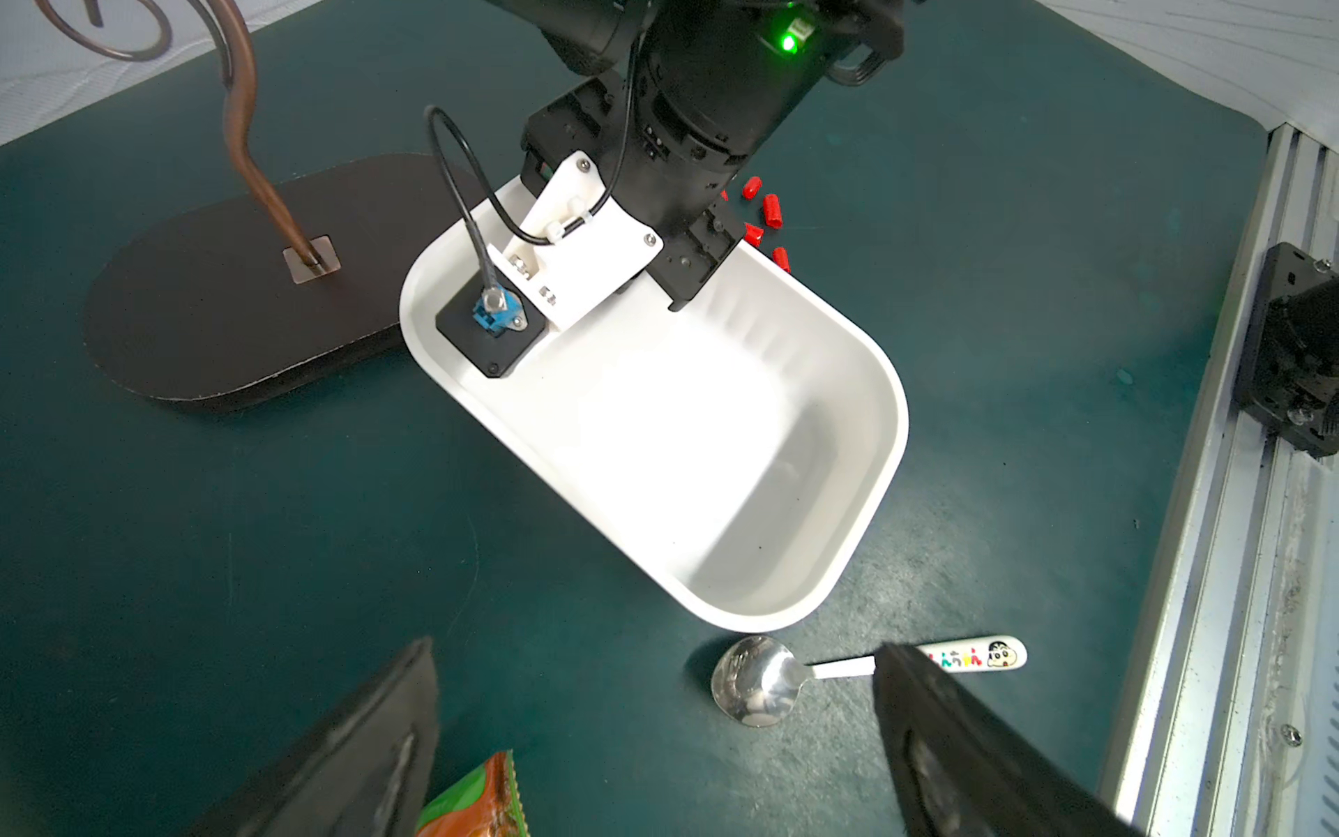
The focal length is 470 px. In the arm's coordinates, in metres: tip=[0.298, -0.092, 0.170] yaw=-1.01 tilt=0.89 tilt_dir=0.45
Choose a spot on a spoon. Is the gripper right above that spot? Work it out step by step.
Spoon: pixel (760, 675)
Where the gripper would land: (621, 646)
Gap right in the image ~ 0.065 m
Gap up in the image ~ -0.011 m
Image right, in the arm's axes = (cos(yaw), sin(yaw)) = (cos(-1.01), sin(-1.01)) = (0.532, -0.847)
Image up, in the arm's axes = (-sin(yaw), cos(yaw)) = (0.847, 0.532)
Move = gap right * image right + gap up * image up = 0.065 * (0.532, -0.847) + (-0.011) * (0.847, 0.532) = (0.025, -0.061) m
New position = tip + move = (0.298, -0.092) + (0.025, -0.061) = (0.323, -0.153) m
Distance to move = sqrt(0.025**2 + (-0.061)**2) = 0.066 m
Lined up (within 0.02 m)? 0.066 >= 0.02, so no
